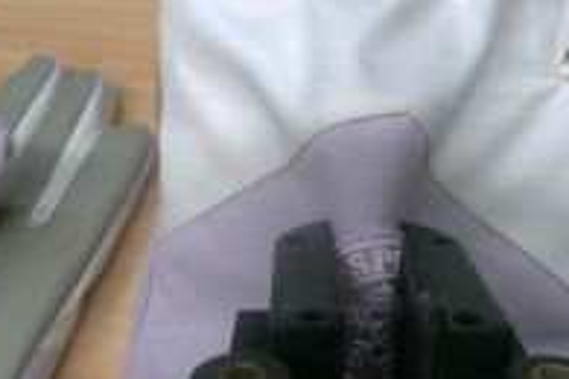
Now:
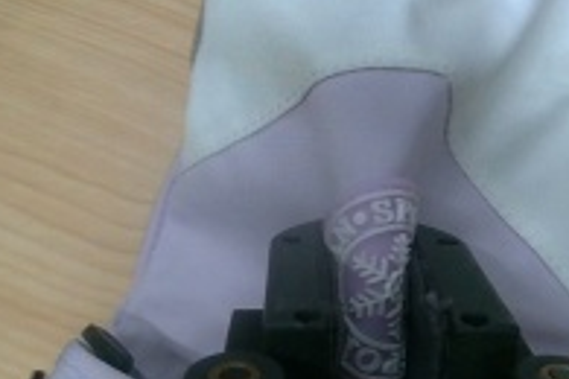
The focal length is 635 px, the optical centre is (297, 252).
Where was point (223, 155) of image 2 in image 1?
moved
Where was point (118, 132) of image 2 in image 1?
out of view
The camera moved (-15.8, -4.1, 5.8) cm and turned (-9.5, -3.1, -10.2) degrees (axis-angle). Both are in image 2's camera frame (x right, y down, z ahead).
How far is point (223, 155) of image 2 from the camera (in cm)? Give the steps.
Match in image 1: it moved, so can't triangulate
Depth by eye ~ 11.8 cm
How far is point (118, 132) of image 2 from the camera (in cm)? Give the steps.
Match in image 1: out of view, so can't triangulate
Depth by eye ~ 22.8 cm
